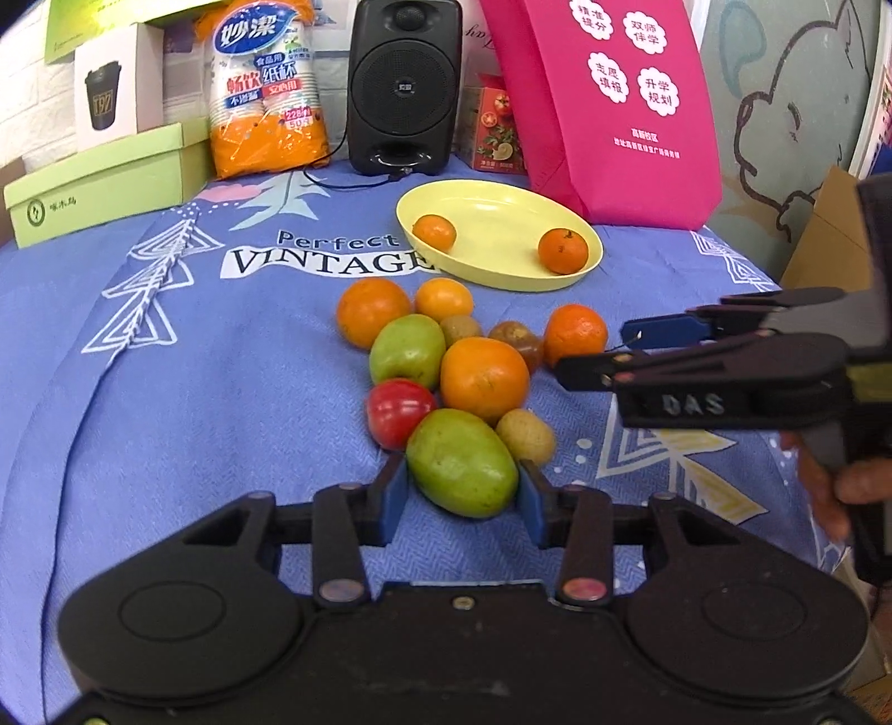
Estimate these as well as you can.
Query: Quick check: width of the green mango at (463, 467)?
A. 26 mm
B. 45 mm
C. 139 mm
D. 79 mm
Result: B
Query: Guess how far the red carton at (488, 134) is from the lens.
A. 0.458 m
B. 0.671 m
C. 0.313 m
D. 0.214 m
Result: A
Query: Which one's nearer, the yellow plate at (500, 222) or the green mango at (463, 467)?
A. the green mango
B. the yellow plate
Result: A
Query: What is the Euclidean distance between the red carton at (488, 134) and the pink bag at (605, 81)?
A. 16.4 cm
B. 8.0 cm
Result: A
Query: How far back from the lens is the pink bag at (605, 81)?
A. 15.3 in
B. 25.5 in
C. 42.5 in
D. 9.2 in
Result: A
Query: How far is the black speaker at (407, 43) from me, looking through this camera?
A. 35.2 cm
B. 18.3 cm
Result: A
